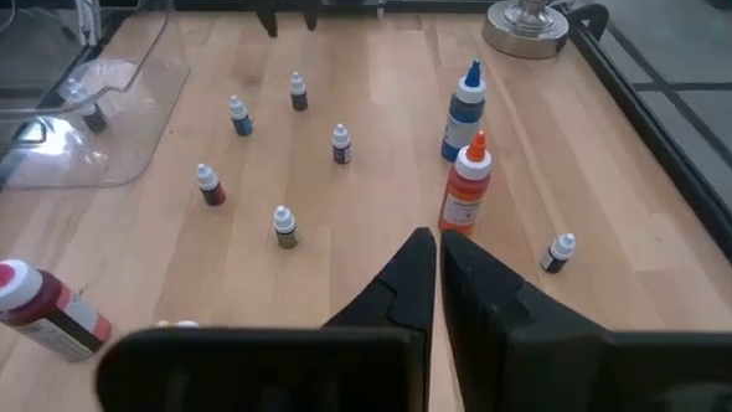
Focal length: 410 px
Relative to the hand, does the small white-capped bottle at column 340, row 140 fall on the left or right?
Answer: Left.
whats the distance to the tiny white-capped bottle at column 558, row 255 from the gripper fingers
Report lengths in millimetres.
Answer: Roughly 277 millimeters.
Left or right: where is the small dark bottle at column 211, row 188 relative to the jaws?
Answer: Left.
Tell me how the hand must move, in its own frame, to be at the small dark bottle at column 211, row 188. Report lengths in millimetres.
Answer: Left: 187 millimeters / down: 80 millimeters / forward: 262 millimeters.
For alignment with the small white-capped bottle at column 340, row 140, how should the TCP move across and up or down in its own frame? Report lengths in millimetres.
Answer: Left: 70 millimeters / down: 49 millimeters.
